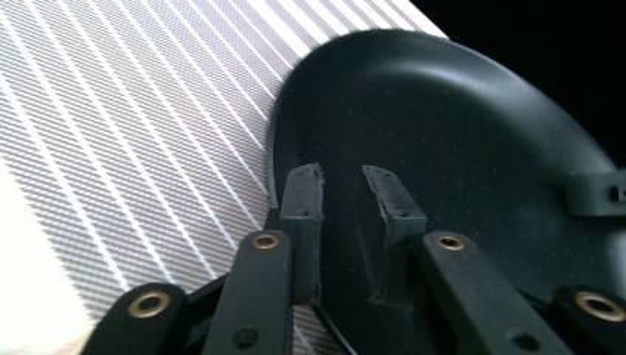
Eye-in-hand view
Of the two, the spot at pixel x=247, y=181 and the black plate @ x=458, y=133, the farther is the black plate @ x=458, y=133.
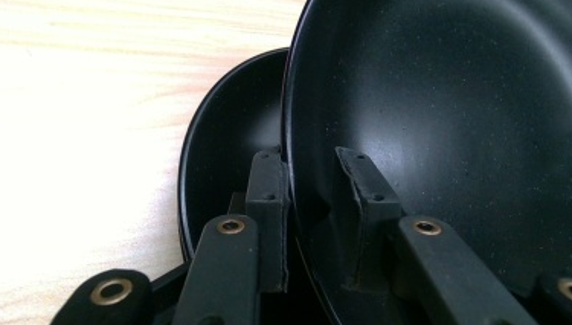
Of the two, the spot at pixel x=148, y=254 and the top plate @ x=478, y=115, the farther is the top plate @ x=478, y=115.
